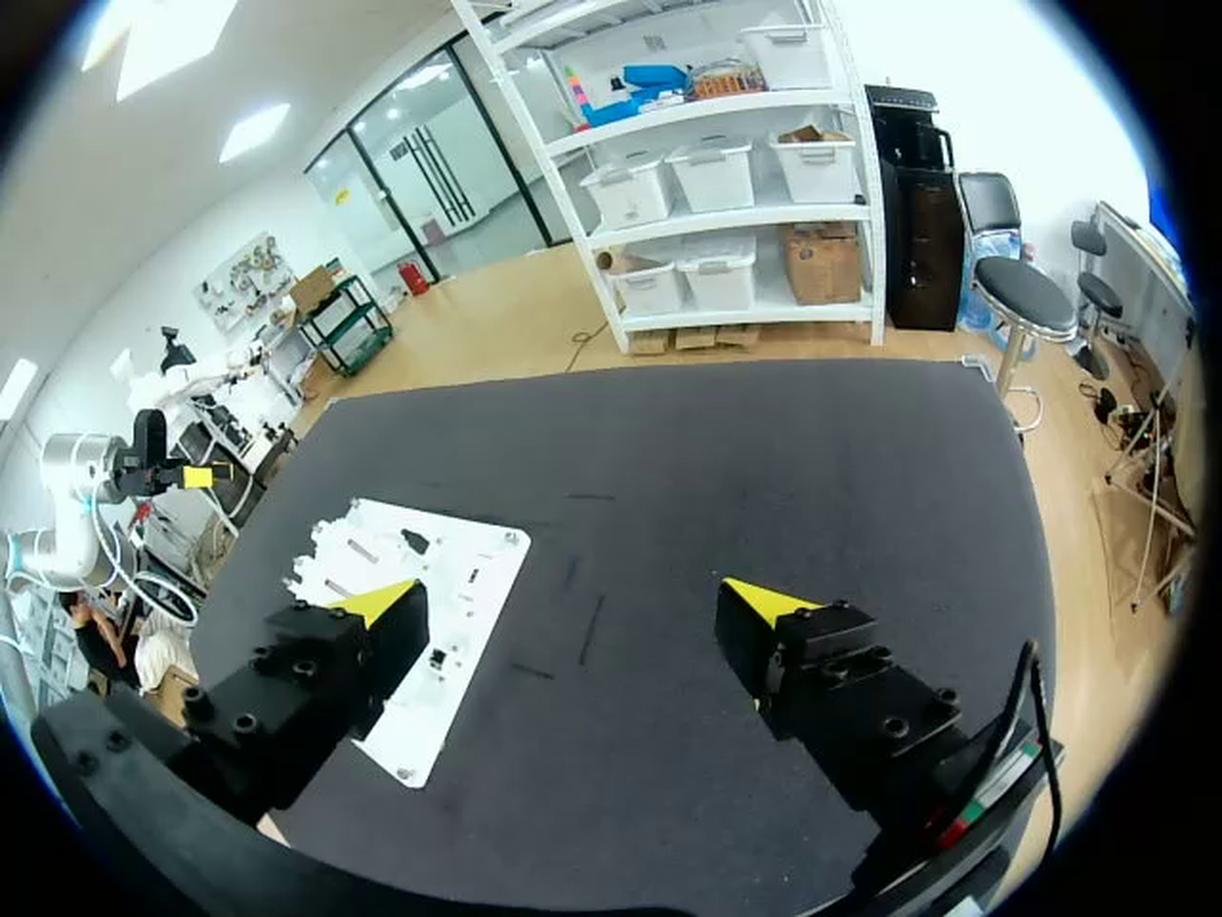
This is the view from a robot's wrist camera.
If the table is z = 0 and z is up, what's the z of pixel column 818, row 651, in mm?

It's 198 millimeters up.

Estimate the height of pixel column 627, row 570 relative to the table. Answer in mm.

It's 0 millimeters up.

